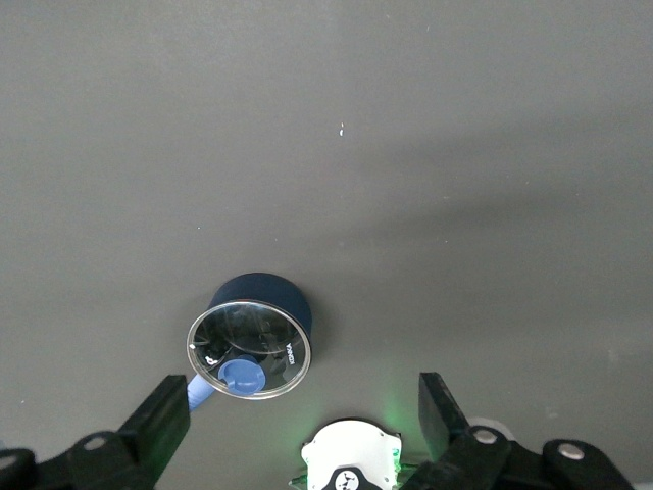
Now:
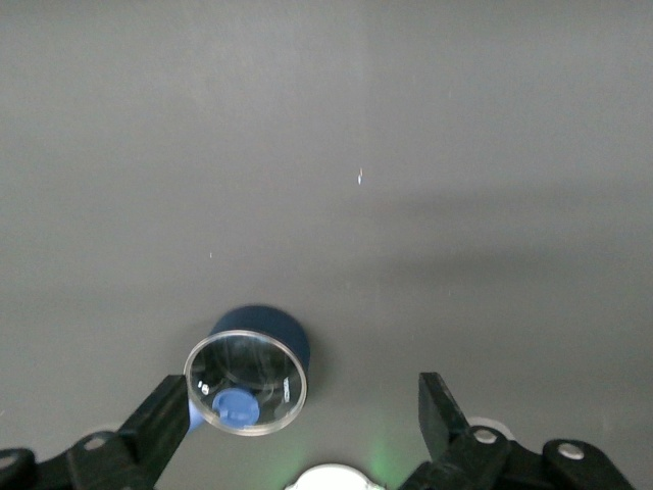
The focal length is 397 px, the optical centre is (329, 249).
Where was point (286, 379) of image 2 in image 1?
[289, 343]
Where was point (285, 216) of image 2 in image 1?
[268, 180]
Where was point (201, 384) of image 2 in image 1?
[206, 356]
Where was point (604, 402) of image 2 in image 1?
[609, 334]
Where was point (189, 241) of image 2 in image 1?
[174, 216]
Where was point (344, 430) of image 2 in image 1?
[354, 385]
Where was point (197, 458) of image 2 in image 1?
[215, 426]
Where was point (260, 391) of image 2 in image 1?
[265, 356]
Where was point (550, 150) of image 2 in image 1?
[541, 78]
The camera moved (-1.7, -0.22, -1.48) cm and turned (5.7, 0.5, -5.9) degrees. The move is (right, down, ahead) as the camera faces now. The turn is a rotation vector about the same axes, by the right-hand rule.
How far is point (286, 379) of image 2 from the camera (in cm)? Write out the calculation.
Match in image 1: (289, 343)
Lens distortion: small
Corrected for the turn = (289, 343) rotated by (-5.7, -0.5, 5.9) degrees = (272, 381)
Shift in x = 272 - 286 = -14 px
Pixels from centre = 272 - 329 = -57 px
Depth = (focal length * move right - pixels from centre * move ahead) / shift = (397 * (-1.7) - (-57) * (-1.48)) / (-14) = (-674.9 - 84.36) / (-14) = -759.26 / (-14) = 54.2 cm
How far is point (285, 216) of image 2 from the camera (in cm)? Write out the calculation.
Match in image 1: (268, 180)
Lens distortion: small
Corrected for the turn = (268, 180) rotated by (-5.7, -0.5, 5.9) degrees = (271, 214)
Shift in x = 271 - 285 = -14 px
Pixels from centre = 271 - 329 = -58 px
Depth = (focal length * move right - pixels from centre * move ahead) / shift = (397 * (-1.7) - (-58) * (-1.48)) / (-14) = (-674.9 - 85.84) / (-14) = -760.74 / (-14) = 54.3 cm
